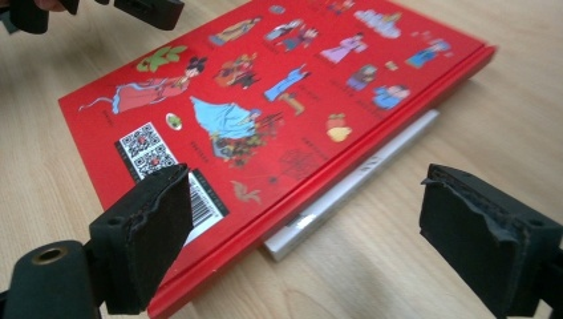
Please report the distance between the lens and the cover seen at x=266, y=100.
Approximately 180 mm.
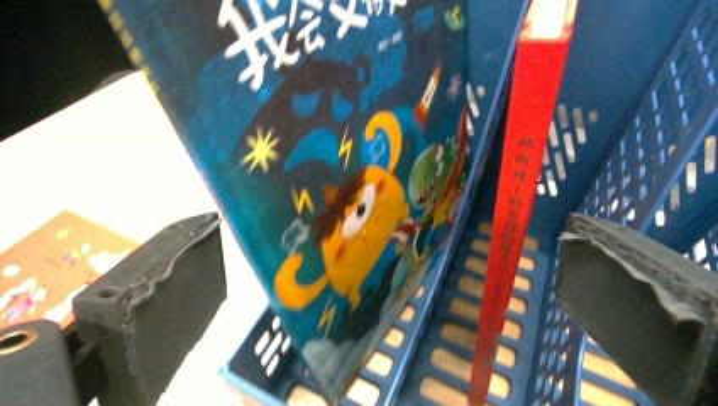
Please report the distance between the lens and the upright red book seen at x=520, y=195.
Approximately 119 mm.
